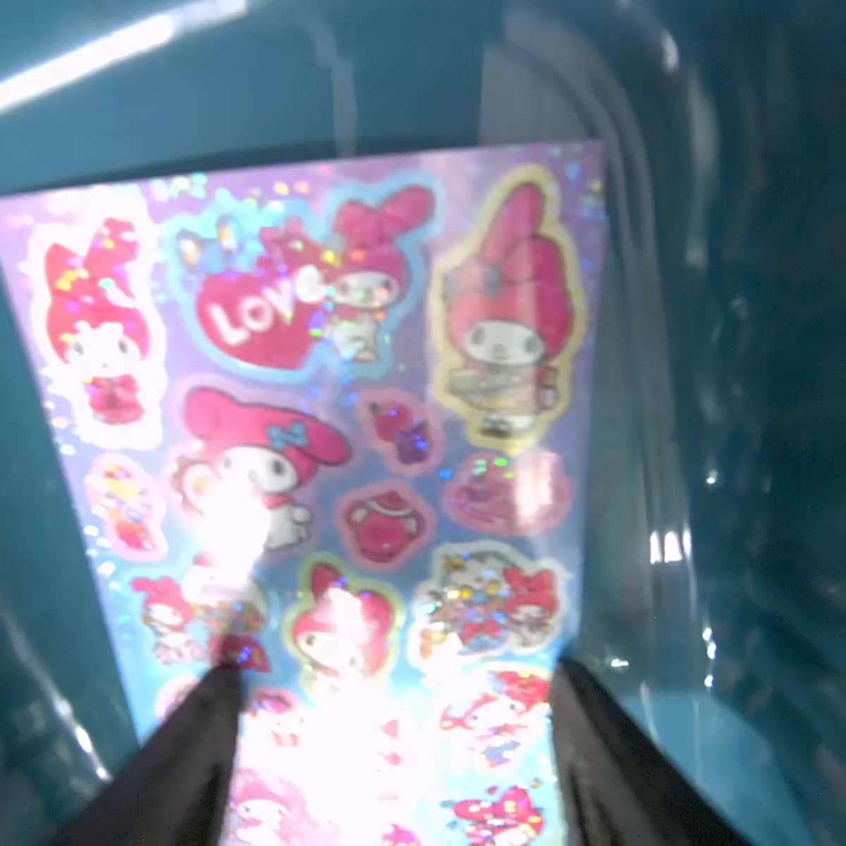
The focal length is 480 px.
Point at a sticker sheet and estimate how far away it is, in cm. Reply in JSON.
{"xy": [309, 342], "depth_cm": 6.9}
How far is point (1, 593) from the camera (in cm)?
8.9
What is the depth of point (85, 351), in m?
0.071
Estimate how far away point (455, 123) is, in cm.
6.2
